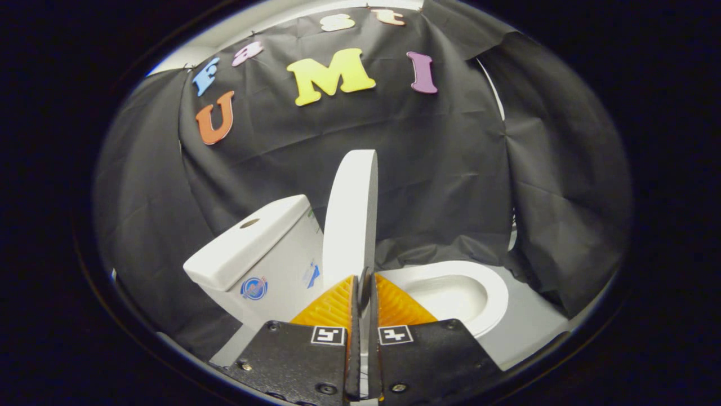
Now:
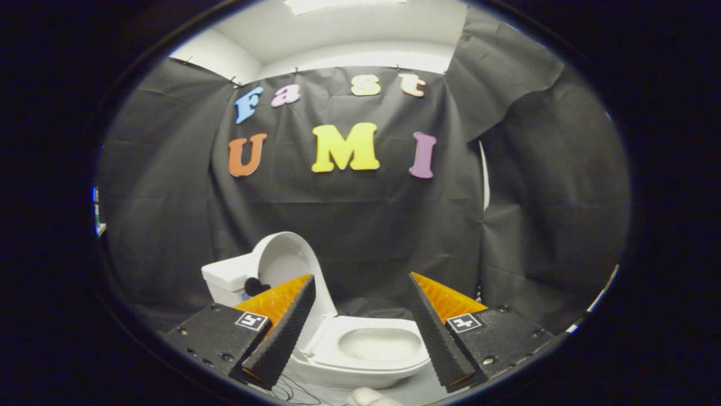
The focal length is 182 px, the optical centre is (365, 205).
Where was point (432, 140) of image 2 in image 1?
[428, 58]
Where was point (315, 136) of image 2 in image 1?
[291, 72]
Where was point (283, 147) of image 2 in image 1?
[255, 95]
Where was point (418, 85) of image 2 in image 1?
[395, 17]
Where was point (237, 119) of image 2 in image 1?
[199, 92]
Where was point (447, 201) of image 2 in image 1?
[460, 115]
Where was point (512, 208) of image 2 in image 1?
[533, 121]
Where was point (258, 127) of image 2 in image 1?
[222, 89]
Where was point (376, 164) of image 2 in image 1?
[372, 83]
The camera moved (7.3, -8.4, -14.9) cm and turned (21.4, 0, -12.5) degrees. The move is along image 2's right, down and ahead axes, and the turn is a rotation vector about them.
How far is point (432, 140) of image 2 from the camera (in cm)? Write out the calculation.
Same point in image 1: (428, 58)
Lens distortion: too large to triangulate
Estimated depth ≈ 100.3 cm
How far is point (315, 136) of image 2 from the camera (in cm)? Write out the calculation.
Same point in image 1: (291, 72)
Lens distortion: too large to triangulate
Estimated depth ≈ 102.5 cm
